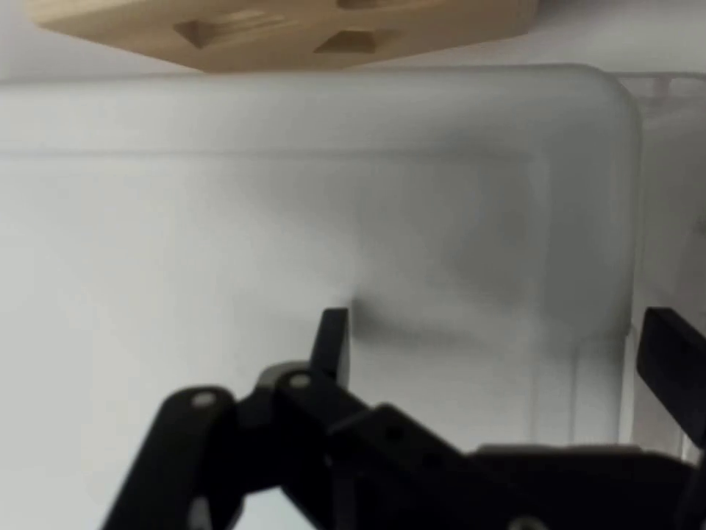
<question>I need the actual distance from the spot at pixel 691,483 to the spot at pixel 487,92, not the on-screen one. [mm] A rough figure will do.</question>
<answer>approximately 101 millimeters</answer>
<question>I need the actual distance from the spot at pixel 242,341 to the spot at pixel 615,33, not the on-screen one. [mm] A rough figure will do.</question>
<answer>approximately 203 millimeters</answer>
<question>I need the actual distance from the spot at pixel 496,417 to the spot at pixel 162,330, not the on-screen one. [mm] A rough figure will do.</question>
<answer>approximately 108 millimeters</answer>
